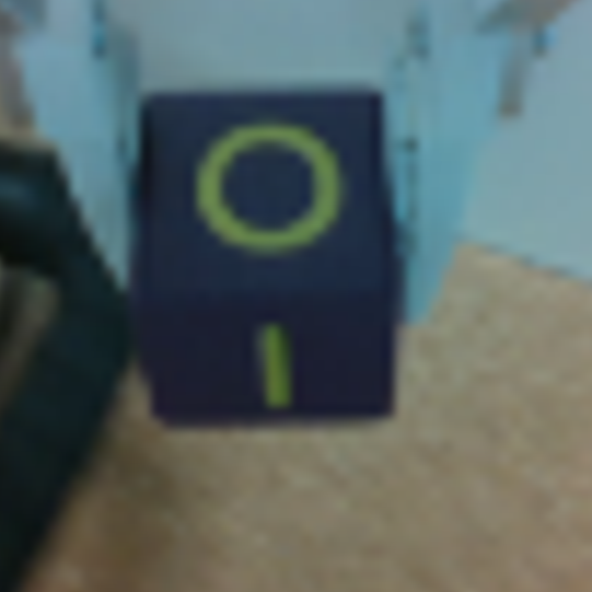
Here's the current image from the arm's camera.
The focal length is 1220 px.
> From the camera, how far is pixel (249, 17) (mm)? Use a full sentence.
Along the camera's viewing axis, pixel (249, 17) is 494 mm out.
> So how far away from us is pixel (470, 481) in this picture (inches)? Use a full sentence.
Along the camera's viewing axis, pixel (470, 481) is 19.4 in out.
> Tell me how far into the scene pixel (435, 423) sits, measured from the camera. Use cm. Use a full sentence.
Pixel (435, 423) lies at roughly 50.5 cm from the camera.
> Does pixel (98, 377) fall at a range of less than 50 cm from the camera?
yes
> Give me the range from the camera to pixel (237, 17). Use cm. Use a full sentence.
Seen from the camera, pixel (237, 17) lies at a depth of 49.5 cm.
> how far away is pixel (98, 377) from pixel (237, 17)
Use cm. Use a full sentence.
The actual distance between pixel (237, 17) and pixel (98, 377) is close to 23.7 cm.
